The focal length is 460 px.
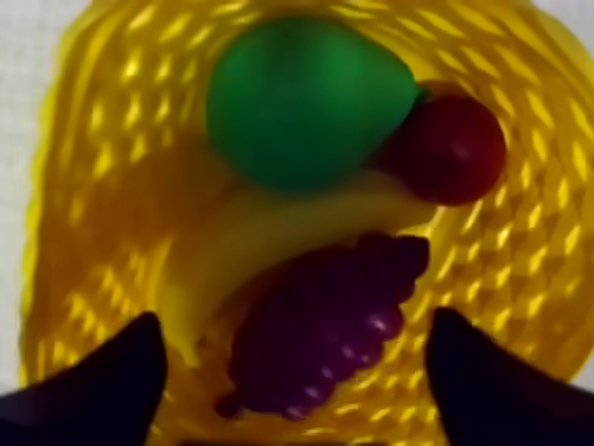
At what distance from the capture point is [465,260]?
8.21 inches

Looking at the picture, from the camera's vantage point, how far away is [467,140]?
164mm

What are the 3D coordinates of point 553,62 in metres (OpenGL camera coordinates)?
(0.069, 0.044, -0.105)

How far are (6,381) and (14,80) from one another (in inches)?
7.69

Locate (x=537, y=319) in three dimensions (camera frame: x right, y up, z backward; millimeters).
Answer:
(96, -39, -164)

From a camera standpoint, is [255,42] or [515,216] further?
[515,216]

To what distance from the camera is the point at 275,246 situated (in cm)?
18.1

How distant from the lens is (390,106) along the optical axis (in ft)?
0.52

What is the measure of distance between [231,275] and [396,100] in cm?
9.4

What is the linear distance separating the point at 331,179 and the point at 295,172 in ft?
0.05

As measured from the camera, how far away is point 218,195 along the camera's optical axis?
185 millimetres

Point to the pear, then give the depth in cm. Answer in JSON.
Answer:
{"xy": [306, 101], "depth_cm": 14.3}

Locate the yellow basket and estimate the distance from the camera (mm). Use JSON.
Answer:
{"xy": [585, 237], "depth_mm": 150}

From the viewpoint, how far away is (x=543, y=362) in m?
0.15

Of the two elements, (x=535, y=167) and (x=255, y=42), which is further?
(x=535, y=167)

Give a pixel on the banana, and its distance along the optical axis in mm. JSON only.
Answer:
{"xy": [259, 243], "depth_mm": 182}

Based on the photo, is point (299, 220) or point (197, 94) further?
point (299, 220)

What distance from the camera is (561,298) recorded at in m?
0.16

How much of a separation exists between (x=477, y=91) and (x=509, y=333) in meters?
0.10

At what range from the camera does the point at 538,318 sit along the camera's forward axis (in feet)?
0.54
